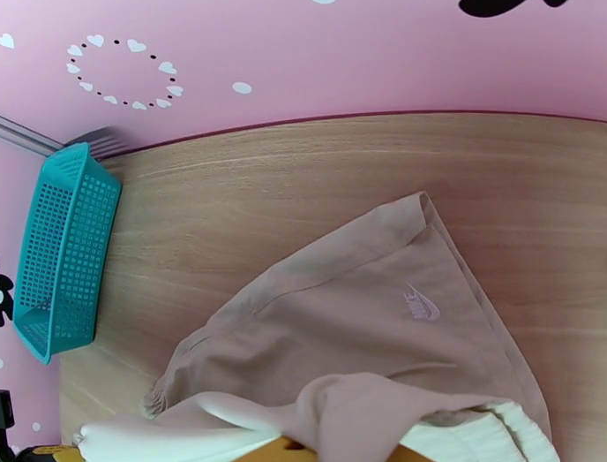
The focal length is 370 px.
nearest to cam (the cloth at (357, 320)|the spot at pixel (296, 132)):
the cloth at (357, 320)
depth of the spot at pixel (253, 379):
36.3 cm
d_depth(the spot at pixel (297, 152), the spot at pixel (347, 362)):
8.6 cm
the spot at pixel (336, 277) depth value:
34.9 cm
camera-to-spot at pixel (526, 301) distance:
26.1 cm
range the spot at pixel (336, 277) to the cloth at (357, 320):
4.5 cm
the spot at pixel (296, 132) ↔ the spot at pixel (253, 379) distance:
27.4 cm
the spot at pixel (297, 152) to the spot at pixel (347, 362) dist:
22.8 cm
